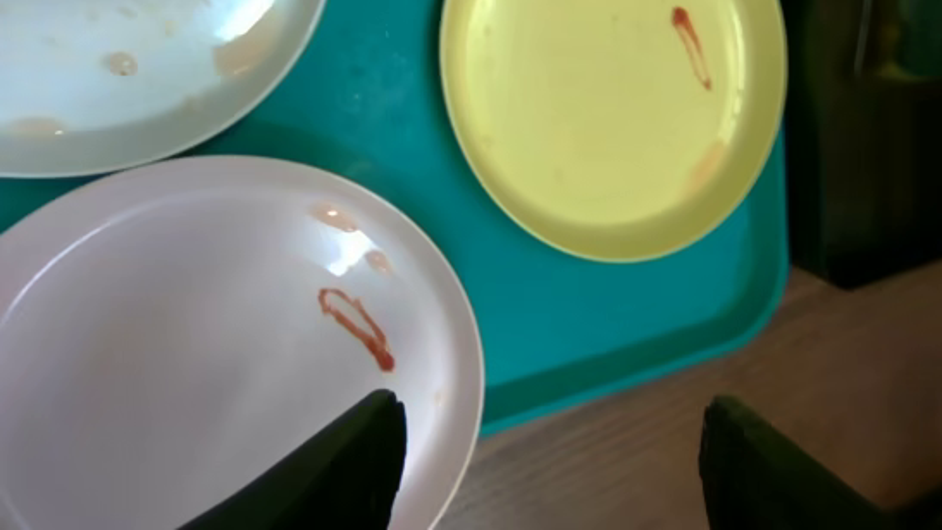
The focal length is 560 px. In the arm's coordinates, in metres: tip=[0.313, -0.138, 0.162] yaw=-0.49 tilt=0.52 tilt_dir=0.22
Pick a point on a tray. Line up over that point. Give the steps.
Tray: at (594, 326)
Going straight down, the gripper lands at: (405, 258)
Error right in the picture ≈ 0.099 m
Error up in the picture ≈ -0.046 m
Picture right, in the arm's axes = (cos(yaw), sin(yaw)) = (cos(-0.49), sin(-0.49)) = (0.882, -0.471)
Picture up, in the arm's axes = (-sin(yaw), cos(yaw)) = (0.471, 0.882)
Move = error right · picture right + error up · picture up = 0.099 · (0.882, -0.471) + (-0.046) · (0.471, 0.882) = (0.066, -0.087) m
Target = tip + move = (0.313, -0.138) + (0.066, -0.087) = (0.379, -0.225) m
Distance to move = √(0.066² + (-0.087)²) = 0.109 m
Lined up before moving (within 0.02 m)? 0.109 ≥ 0.02, so no
